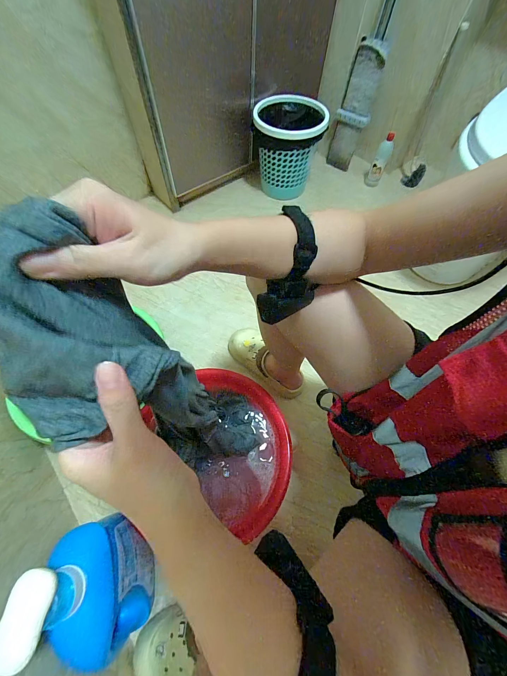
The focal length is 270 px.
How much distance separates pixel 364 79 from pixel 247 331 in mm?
984

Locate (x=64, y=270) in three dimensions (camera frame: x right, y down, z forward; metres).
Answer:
(-0.112, -0.040, 0.157)

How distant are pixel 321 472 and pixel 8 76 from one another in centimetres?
122.6

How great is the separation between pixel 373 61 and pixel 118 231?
1223 mm

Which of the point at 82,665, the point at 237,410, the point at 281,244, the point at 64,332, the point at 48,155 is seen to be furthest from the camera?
the point at 48,155

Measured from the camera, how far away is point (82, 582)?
1.253 feet

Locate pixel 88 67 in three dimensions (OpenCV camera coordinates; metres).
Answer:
(-0.431, -0.708, 0.696)

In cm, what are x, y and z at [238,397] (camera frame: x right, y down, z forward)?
(-3.7, 14.8, 65.6)

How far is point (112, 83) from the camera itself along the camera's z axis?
763 mm

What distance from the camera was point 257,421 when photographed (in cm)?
63.9

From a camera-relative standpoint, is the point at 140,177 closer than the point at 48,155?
No

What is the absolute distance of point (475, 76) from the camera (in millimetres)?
982

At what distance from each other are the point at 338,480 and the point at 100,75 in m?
1.242

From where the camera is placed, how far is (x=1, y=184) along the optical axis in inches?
31.07

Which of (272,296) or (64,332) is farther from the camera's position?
(272,296)

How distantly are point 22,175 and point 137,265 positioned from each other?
3.274 feet

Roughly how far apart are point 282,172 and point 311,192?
12.73 inches

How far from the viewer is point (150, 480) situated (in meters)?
0.166

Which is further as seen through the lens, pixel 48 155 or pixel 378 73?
pixel 378 73

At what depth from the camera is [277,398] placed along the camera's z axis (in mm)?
732

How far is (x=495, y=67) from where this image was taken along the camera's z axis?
0.995 meters

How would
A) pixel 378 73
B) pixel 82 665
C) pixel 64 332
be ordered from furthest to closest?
pixel 378 73, pixel 82 665, pixel 64 332

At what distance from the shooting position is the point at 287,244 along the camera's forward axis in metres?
0.262
